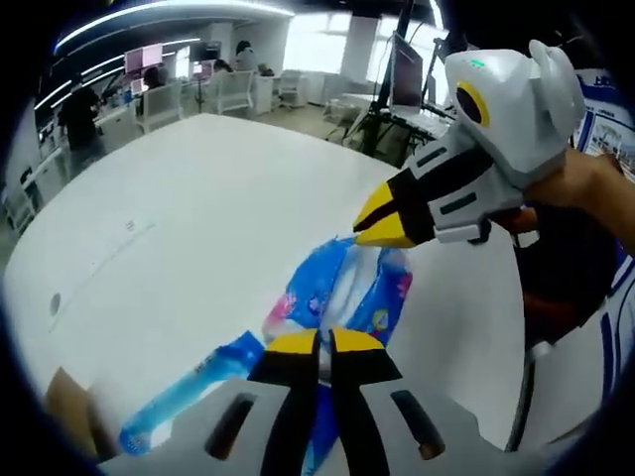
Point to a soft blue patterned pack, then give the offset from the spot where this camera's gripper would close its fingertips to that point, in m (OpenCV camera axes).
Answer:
(342, 288), offset (0.014, -0.016, 0.013)

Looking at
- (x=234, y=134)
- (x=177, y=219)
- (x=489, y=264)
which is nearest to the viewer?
(x=177, y=219)

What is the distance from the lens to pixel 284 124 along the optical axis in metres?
2.860

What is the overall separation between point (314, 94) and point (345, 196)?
15.529 ft

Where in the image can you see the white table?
(198, 218)

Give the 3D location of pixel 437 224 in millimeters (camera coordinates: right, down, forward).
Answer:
(72, -7, 122)

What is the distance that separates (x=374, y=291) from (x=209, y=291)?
0.532 ft

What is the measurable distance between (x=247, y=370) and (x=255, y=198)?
243 millimetres

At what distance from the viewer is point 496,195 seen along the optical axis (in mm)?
95

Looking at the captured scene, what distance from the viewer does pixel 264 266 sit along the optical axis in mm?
222

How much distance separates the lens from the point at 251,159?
39.4 cm

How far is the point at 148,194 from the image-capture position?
27.6 centimetres

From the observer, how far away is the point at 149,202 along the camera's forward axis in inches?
10.32

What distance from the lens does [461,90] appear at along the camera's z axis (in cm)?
7.1

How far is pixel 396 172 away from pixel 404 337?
373mm

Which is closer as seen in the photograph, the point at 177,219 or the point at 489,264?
the point at 177,219

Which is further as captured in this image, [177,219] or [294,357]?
[177,219]

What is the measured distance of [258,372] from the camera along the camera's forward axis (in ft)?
0.207

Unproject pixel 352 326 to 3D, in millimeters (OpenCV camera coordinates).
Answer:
(18, 58, 124)
